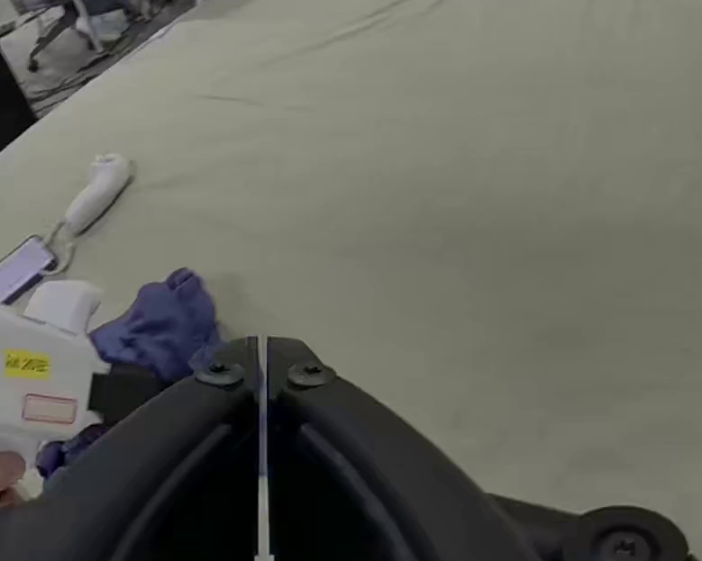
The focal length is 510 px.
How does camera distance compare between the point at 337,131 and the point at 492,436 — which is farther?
the point at 337,131

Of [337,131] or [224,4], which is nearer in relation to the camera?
[337,131]

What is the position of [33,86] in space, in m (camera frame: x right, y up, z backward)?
(-1.589, 0.896, -2.086)

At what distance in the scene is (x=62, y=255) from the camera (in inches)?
22.17

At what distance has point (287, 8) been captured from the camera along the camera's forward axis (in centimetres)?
89.9

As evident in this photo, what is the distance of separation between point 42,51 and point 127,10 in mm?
588

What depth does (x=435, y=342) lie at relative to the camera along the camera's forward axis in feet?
1.417

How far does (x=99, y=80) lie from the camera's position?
860mm

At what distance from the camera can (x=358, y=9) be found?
836 mm

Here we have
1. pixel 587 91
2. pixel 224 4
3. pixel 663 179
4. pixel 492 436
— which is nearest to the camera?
pixel 492 436

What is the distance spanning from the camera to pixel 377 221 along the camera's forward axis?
1.714 ft

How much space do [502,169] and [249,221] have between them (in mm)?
281

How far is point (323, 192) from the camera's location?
563 mm

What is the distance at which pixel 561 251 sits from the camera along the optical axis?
459 mm

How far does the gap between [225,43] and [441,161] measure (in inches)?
20.95

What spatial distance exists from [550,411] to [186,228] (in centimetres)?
41.8

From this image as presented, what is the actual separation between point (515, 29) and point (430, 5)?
0.179 meters

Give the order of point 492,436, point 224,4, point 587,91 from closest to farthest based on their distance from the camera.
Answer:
point 492,436, point 587,91, point 224,4

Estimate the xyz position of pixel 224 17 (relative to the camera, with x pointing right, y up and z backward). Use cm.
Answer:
(-25.5, 53.6, -92.9)

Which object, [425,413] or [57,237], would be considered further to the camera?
[57,237]

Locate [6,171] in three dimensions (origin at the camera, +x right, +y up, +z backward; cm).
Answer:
(-57.2, 15.1, -71.1)

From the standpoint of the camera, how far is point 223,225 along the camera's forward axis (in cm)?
55.9

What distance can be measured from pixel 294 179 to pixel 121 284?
23.0 cm
